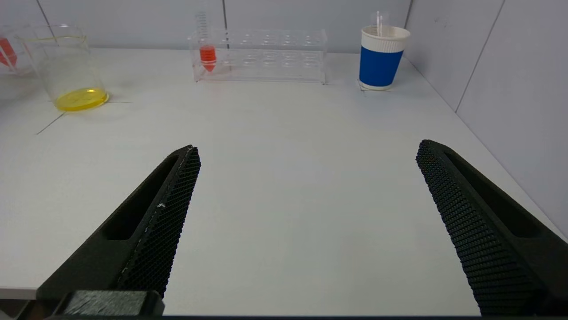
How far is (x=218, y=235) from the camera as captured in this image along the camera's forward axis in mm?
257

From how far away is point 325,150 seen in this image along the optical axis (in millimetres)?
359

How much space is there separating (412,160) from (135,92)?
0.441 metres

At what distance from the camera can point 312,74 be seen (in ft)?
1.732

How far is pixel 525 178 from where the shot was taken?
0.310m

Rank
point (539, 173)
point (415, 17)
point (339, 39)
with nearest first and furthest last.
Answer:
point (539, 173) → point (415, 17) → point (339, 39)

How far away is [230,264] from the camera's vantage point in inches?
9.22

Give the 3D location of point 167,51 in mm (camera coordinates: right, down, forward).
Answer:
(-266, -252, 647)

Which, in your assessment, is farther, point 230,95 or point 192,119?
point 230,95

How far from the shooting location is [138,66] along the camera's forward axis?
1.876 ft

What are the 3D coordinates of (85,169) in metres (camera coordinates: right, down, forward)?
(-0.227, 0.006, 0.324)

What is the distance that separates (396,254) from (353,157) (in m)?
0.135

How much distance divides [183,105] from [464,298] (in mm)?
418

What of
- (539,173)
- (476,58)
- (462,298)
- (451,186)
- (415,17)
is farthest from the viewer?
(415,17)

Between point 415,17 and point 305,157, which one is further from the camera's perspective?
point 415,17

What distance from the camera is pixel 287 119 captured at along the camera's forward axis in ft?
1.364

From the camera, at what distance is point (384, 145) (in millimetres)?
371

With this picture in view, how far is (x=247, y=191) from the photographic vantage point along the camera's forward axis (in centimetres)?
30.1

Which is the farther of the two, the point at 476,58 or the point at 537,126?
the point at 476,58

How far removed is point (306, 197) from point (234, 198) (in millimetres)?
72

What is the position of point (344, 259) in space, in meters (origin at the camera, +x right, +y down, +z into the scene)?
(0.048, 0.079, 0.240)

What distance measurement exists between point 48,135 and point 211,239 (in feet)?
0.966

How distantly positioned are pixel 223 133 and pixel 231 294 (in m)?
0.223
